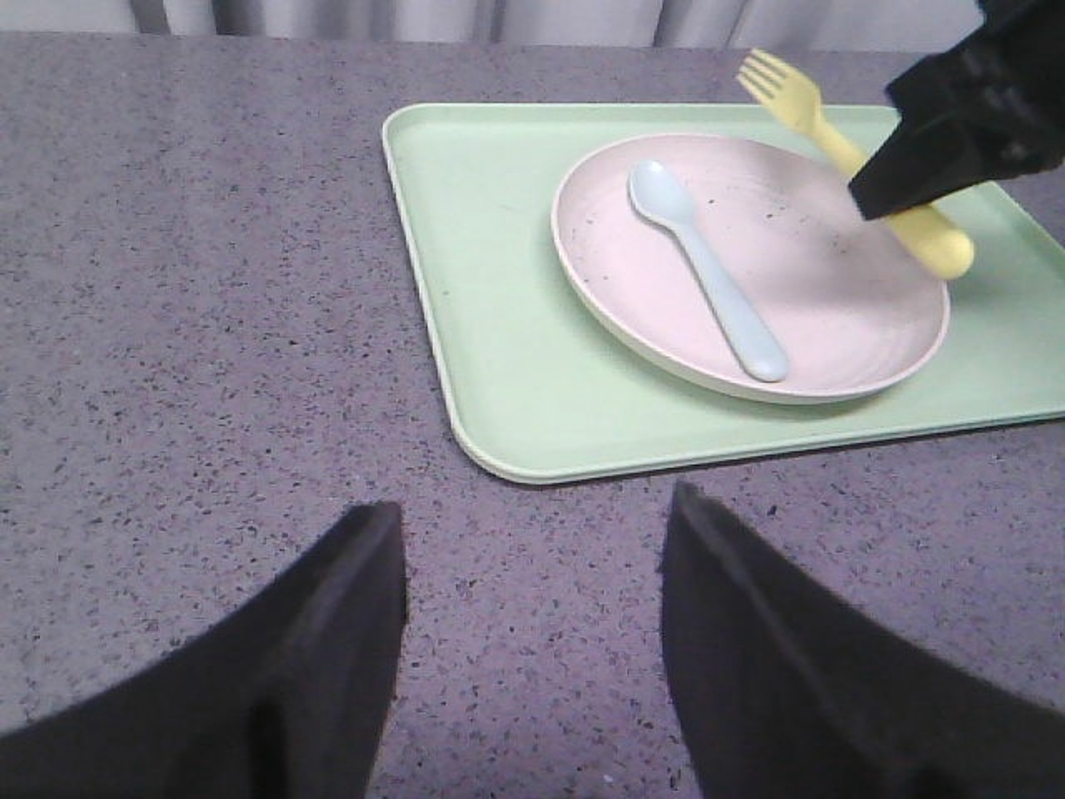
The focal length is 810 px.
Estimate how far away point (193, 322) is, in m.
0.356
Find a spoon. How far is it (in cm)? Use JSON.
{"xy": [659, 198], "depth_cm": 45.0}
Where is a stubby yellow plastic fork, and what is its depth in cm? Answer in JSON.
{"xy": [789, 95], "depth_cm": 41.5}
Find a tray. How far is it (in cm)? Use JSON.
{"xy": [553, 403], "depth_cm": 35.3}
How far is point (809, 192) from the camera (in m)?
0.468
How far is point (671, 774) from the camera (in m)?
0.258
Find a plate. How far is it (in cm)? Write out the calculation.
Pixel: (859, 317)
Opposite edges: (553, 204), (943, 334)
Size in pixels = √((943 - 553)² + (334 - 204)²) = 411 px
True size ≈ 19.3 cm
Distance from the camera = focal length · true size / size in pixels = 810 · 19.3 / 411 = 38.0 cm
